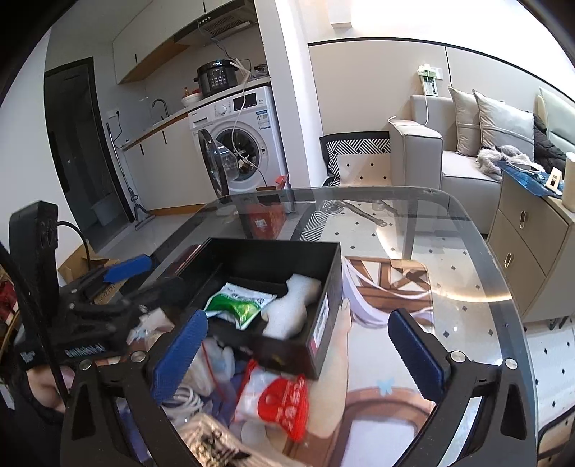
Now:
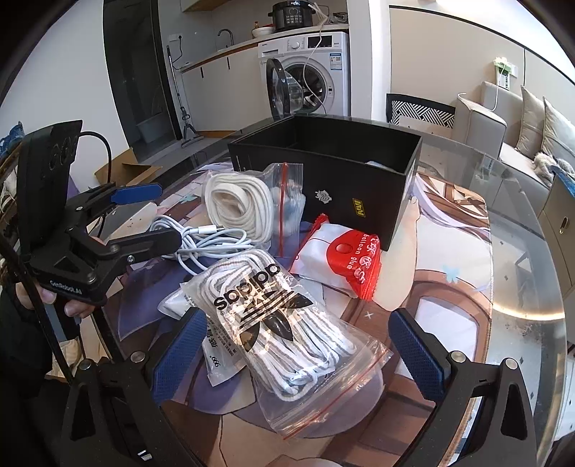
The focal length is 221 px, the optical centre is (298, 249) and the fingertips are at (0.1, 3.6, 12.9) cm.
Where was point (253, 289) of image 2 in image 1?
[207, 450]
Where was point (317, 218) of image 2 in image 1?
[248, 363]
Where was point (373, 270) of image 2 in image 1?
[301, 413]
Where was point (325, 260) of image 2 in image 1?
[257, 415]
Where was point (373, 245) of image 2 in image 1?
[296, 394]
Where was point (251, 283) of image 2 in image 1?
[204, 446]
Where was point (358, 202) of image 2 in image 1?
[275, 358]
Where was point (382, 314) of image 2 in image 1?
[319, 440]
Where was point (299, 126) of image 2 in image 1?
[216, 253]
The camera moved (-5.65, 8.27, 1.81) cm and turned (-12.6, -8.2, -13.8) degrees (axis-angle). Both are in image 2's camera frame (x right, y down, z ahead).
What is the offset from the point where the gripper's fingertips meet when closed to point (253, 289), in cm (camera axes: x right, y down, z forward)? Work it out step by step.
In image 1: (207, 450)
Lens distortion: too large to triangulate
Depth ≈ 12.6 cm
Right of the camera = (x - centre x) · depth / focal length = (253 - 298) · 12.6 / 221 = -2.6 cm
Down from the camera = (y - centre y) · depth / focal length = (289 - 249) · 12.6 / 221 = 2.3 cm
From the fingertips = (right, down, depth) - fingertips = (-2.6, 2.3, 12.6) - (0.1, 3.6, 12.9) = (-2.7, -1.3, -0.3) cm
Between the fingers? maybe
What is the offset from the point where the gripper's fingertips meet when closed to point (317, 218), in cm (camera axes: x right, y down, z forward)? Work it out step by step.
In image 1: (248, 363)
Lens distortion: too large to triangulate
Depth ≈ 18.8 cm
Right of the camera = (x - centre x) · depth / focal length = (317 - 298) · 18.8 / 221 = 1.6 cm
Down from the camera = (y - centre y) · depth / focal length = (218 - 249) · 18.8 / 221 = -2.6 cm
From the fingertips = (right, down, depth) - fingertips = (1.6, -2.6, 18.8) - (0.1, 3.6, 12.9) = (1.5, -6.2, 5.9) cm
Between the fingers? no
